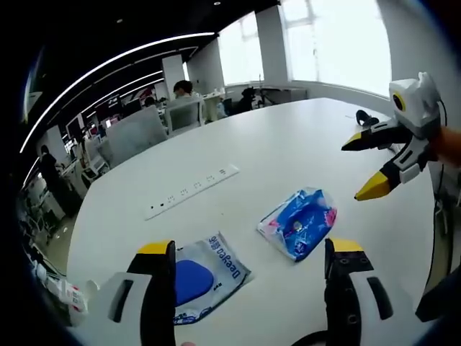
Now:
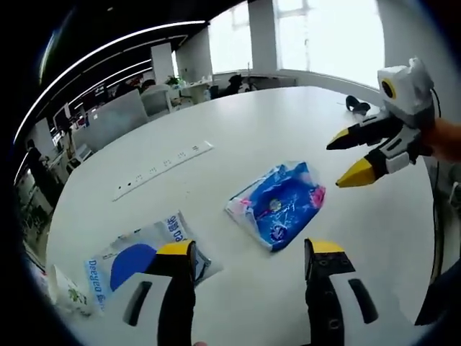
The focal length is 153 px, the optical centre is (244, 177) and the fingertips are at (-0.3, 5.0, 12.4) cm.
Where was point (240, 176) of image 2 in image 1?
[265, 198]
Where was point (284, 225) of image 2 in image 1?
[305, 242]
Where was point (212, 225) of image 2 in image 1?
[247, 242]
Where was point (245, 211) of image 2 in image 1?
[276, 232]
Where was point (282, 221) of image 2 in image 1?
[303, 238]
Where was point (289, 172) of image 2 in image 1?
[308, 197]
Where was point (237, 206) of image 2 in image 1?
[268, 228]
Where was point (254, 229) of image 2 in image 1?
[283, 245]
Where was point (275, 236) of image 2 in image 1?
[298, 250]
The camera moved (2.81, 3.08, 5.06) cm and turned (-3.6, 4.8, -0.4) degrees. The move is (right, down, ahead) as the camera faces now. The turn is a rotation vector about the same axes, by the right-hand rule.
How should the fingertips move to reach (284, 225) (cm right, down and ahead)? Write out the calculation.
Match in image 1: (305, 242)
Lens distortion: too large to triangulate
Estimated depth ≈ 18.3 cm
Right of the camera ≈ 5.1 cm
Down from the camera ≈ 6.1 cm
From the fingertips = (right, down, depth) − fingertips = (5.1, 6.1, 18.3) − (-0.3, 5.0, 12.4) = (5.4, 1.1, 5.9) cm
Between the fingers? no
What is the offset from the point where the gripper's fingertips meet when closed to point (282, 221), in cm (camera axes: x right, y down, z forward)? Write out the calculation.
Match in image 1: (303, 238)
Lens distortion: too large to triangulate
Estimated depth ≈ 18.8 cm
Right of the camera ≈ 4.9 cm
Down from the camera ≈ 5.7 cm
From the fingertips = (right, down, depth) − fingertips = (4.9, 5.7, 18.8) − (-0.3, 5.0, 12.4) = (5.2, 0.7, 6.4) cm
Between the fingers? no
